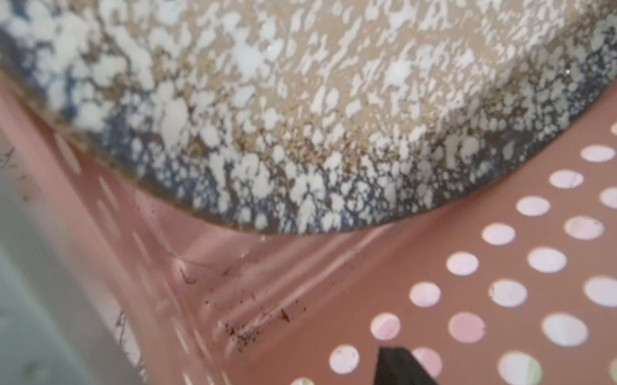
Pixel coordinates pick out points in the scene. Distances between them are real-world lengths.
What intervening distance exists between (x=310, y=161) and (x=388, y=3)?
40 millimetres

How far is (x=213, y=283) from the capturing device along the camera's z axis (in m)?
0.14

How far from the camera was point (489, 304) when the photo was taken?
141 mm

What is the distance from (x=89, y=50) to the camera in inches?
2.64

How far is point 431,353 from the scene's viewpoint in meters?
0.13

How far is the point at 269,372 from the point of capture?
140 mm

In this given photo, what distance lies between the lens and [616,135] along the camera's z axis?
0.552ft

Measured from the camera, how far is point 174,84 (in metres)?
0.08

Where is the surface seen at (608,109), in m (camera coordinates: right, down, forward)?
(0.101, -0.028, 0.176)

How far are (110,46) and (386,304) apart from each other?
107 mm

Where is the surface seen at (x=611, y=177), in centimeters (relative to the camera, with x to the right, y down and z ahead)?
(9.1, -0.6, 16.0)

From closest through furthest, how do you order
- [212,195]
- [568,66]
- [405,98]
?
1. [212,195]
2. [405,98]
3. [568,66]

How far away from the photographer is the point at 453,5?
0.12 metres

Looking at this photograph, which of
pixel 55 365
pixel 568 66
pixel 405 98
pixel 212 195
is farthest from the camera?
pixel 568 66

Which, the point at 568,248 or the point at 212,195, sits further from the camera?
the point at 568,248

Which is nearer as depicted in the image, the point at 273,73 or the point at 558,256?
the point at 273,73

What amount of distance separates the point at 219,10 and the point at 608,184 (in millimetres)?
133

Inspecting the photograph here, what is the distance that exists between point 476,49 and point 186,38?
95mm

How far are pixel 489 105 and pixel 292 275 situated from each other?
0.08 metres

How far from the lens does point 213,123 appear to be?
0.09 m

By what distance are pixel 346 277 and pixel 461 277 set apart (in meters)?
0.03

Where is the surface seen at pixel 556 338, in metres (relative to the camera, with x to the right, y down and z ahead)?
(0.058, 0.031, 0.130)
